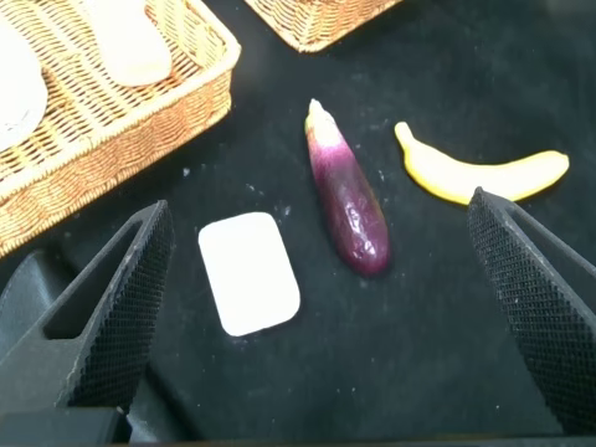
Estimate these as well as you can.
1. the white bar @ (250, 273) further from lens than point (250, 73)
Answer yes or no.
no
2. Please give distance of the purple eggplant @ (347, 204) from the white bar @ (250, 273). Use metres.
about 0.093 metres
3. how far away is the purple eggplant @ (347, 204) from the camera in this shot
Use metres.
about 0.318 metres
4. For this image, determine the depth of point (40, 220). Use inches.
about 10.9 inches
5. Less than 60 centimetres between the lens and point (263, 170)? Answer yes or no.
yes
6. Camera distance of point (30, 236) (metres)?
about 0.281 metres
